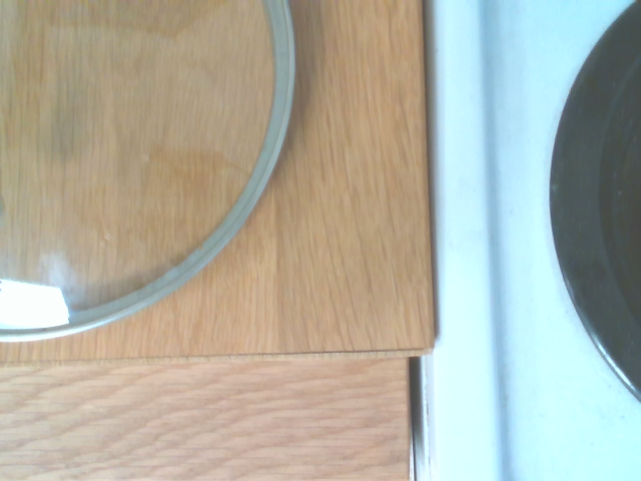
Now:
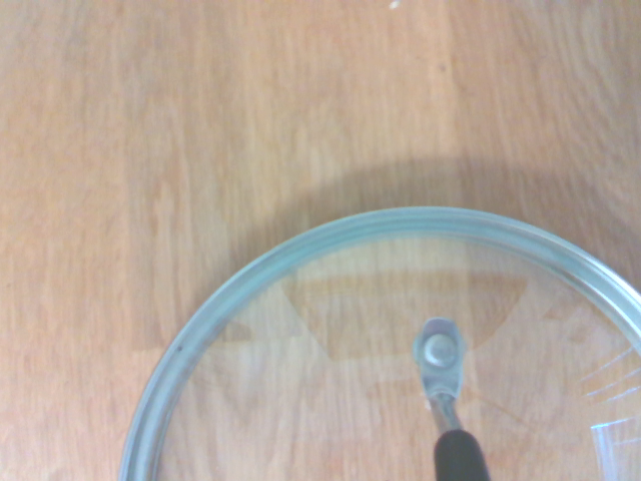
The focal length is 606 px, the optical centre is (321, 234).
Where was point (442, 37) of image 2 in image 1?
out of view
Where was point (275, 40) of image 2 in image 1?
out of view
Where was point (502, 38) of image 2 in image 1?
out of view
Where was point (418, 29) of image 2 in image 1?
out of view
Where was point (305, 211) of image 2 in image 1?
out of view
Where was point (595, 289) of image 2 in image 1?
out of view
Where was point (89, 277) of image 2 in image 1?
out of view
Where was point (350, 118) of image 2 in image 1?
out of view
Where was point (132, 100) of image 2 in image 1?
out of view
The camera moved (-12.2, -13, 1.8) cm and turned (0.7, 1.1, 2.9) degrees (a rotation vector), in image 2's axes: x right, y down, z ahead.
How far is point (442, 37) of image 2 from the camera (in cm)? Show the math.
Same point in image 1: out of view, so can't triangulate
Estimated depth ≈ 19.4 cm
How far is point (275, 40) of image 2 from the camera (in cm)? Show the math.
Same point in image 1: out of view, so can't triangulate
Estimated depth ≈ 19.3 cm
